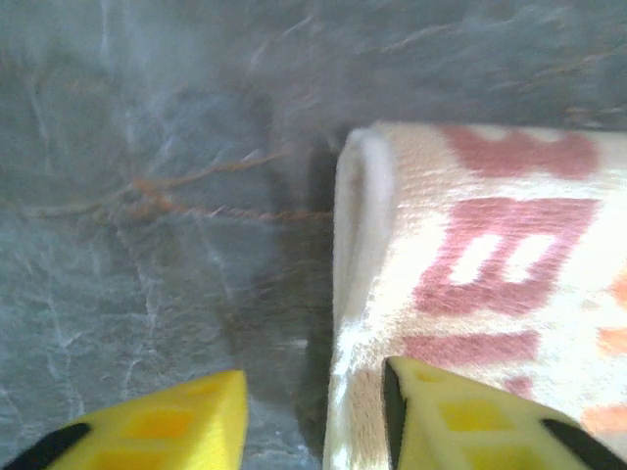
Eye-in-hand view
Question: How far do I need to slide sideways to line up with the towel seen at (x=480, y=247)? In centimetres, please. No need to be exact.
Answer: Maybe 4cm to the right.

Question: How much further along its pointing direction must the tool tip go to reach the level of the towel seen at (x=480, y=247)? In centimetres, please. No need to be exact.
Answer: 2cm.

